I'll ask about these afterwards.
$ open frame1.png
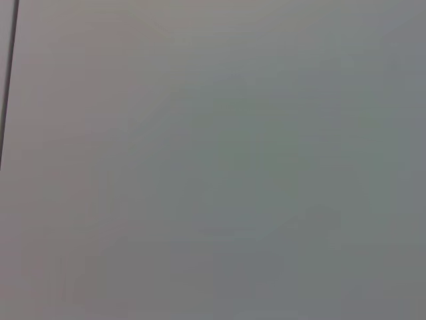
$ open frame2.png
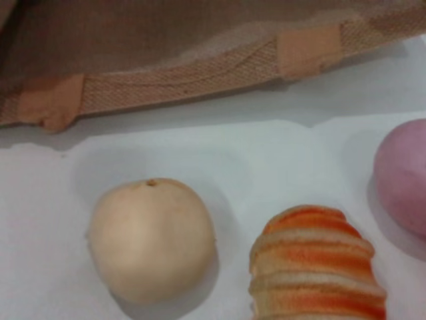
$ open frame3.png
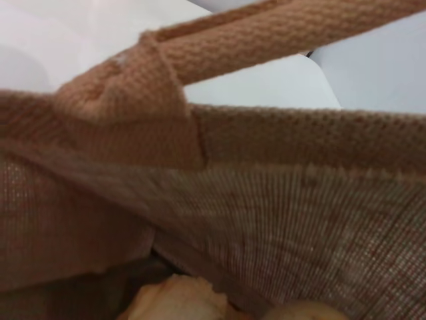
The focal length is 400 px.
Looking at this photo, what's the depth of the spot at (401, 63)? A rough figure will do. Approximately 57 cm.
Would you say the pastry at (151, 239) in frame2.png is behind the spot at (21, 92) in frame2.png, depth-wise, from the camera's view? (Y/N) N.
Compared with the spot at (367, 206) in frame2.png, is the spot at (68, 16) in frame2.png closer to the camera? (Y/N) N.
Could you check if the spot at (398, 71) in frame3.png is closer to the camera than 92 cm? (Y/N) Y.
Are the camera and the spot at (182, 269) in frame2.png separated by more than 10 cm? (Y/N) Y.
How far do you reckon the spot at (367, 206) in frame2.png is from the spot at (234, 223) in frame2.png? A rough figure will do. Approximately 8 cm.
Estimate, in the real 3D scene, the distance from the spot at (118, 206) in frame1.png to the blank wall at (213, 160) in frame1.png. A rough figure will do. Approximately 9 cm.
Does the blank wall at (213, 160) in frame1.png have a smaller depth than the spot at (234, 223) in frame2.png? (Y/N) N.
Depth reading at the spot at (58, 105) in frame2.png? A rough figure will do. Approximately 26 cm.
